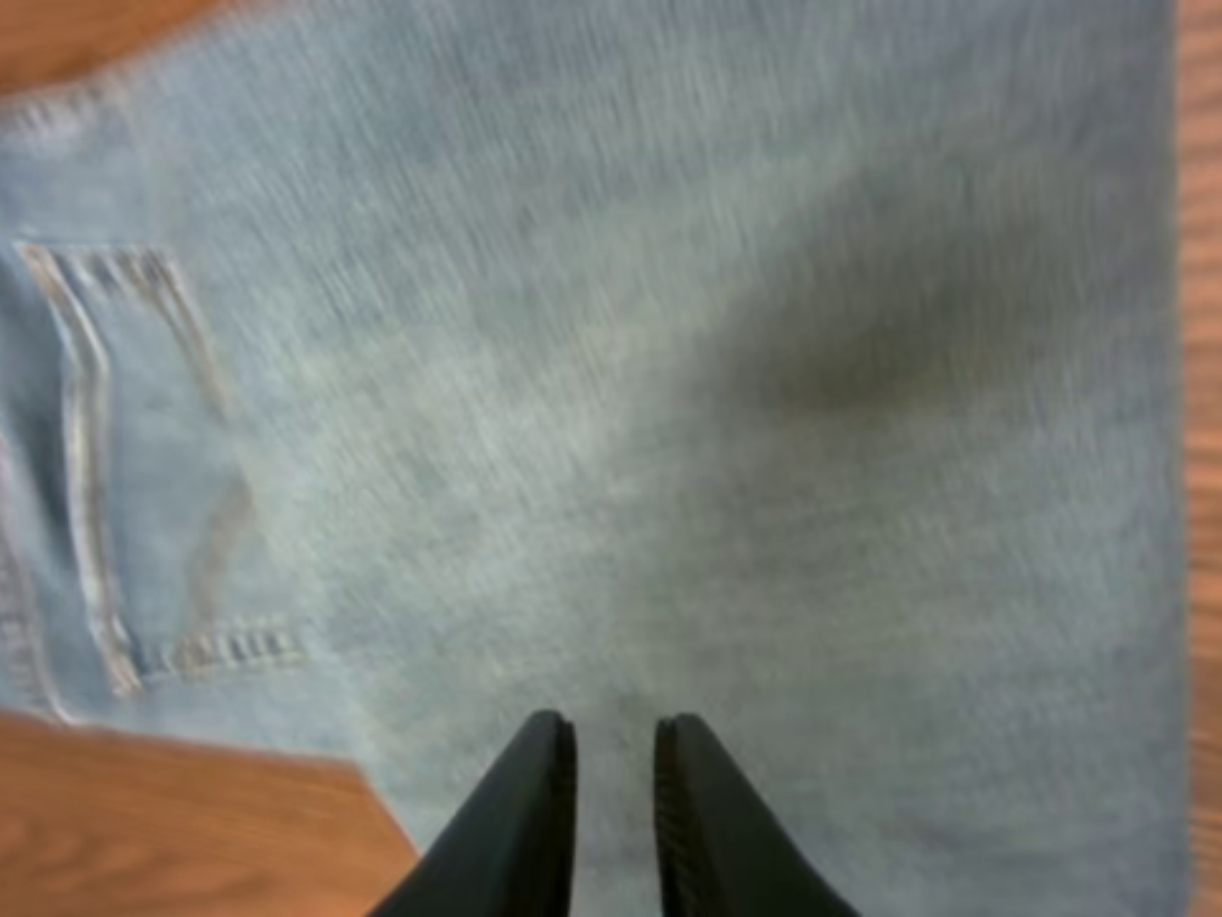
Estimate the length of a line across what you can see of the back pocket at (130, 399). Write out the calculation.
True size ≈ 15.0 cm
Opposite edges: (89, 248), (204, 671)
Size in the image = √((204 − 89)² + (671 − 248)²) = 438 px
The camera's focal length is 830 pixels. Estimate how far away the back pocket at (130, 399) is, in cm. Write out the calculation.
Depth = focal length × true size / size in the image = 830 × 15.0 / 438 = 28.4 cm
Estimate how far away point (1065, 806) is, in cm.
20.5
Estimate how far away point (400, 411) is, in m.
0.248
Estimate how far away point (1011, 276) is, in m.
0.190
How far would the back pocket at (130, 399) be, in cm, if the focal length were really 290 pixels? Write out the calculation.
Depth = focal length × true size / size in the image = 290 × 15.0 / 438 = 9.9 cm
